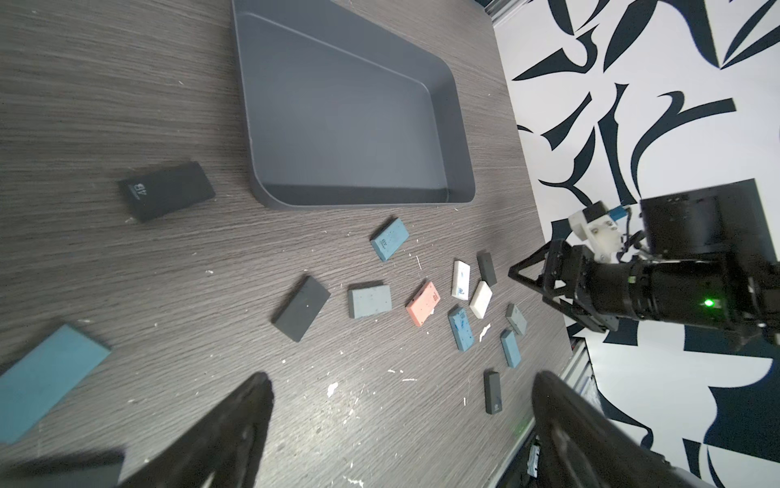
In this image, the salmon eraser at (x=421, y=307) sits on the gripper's right.
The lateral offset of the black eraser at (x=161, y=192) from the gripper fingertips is 6.1 inches to the left.
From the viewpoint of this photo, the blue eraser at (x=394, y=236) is 11.9 inches away.
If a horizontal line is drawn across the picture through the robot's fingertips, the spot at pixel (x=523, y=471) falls below it.
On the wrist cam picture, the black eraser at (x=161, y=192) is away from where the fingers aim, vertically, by 1.2 inches up.
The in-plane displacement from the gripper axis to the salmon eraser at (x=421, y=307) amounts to 1.1 inches to the right and 4.7 inches down.
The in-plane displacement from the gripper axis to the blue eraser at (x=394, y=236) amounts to 0.1 inches to the left and 1.9 inches down.
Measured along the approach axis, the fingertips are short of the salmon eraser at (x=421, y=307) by 7.0 inches.
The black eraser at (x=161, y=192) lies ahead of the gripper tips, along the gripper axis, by 4.3 inches.
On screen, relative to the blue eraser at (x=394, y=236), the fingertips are lower.
